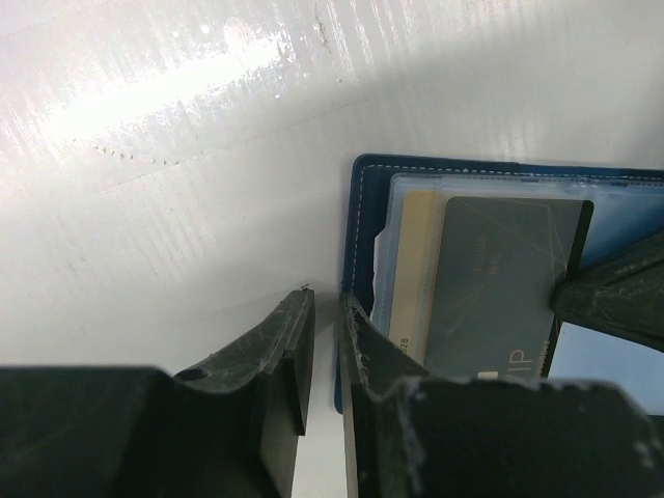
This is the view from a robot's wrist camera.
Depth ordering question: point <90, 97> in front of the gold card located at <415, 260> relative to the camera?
Yep
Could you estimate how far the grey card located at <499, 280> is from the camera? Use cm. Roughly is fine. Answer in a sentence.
From the viewpoint of this photo, the grey card located at <499, 280> is 15 cm away.
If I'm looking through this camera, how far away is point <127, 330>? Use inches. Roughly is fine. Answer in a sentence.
In camera coordinates, point <127, 330> has a depth of 6 in.
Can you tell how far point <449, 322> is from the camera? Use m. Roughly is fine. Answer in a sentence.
Looking through the camera, point <449, 322> is about 0.16 m away.
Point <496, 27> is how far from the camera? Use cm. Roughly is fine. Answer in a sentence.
The depth of point <496, 27> is 13 cm.
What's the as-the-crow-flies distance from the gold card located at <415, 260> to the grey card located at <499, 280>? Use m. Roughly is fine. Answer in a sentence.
As the crow flies, the gold card located at <415, 260> to the grey card located at <499, 280> is 0.03 m.
